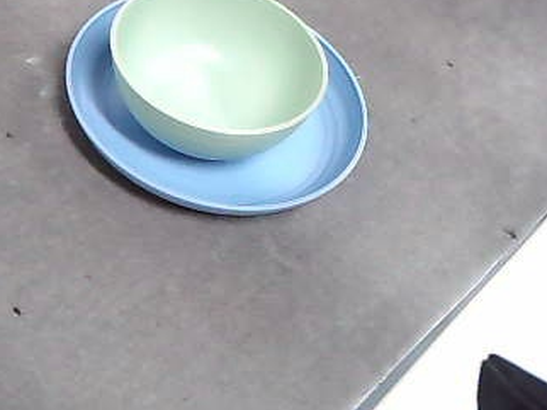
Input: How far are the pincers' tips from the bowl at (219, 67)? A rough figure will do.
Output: Around 437 mm, I'd say.
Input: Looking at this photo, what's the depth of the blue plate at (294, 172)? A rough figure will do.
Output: The depth is 493 mm.
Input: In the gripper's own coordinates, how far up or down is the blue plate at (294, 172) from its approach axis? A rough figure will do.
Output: Move 88 mm down.
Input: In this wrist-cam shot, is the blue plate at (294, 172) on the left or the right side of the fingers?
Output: Looks like right.
